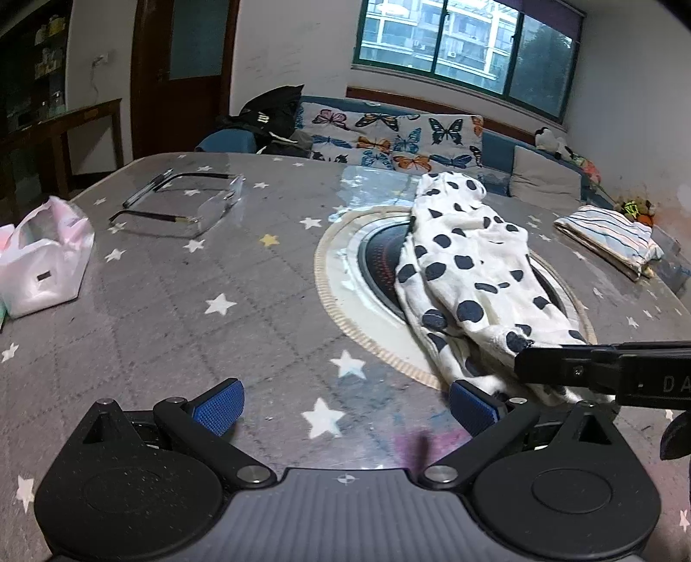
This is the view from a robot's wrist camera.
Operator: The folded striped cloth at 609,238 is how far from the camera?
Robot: About 45.6 cm
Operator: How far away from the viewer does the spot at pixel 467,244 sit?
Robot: About 35.3 cm
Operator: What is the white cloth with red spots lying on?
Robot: Its spots are dark, not red; a round mat
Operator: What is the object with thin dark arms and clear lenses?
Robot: A pair of glasses
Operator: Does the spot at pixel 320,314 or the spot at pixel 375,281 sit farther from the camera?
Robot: The spot at pixel 375,281
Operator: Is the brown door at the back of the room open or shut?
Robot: The brown door is shut.
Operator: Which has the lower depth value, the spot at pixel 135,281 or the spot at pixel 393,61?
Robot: The spot at pixel 135,281
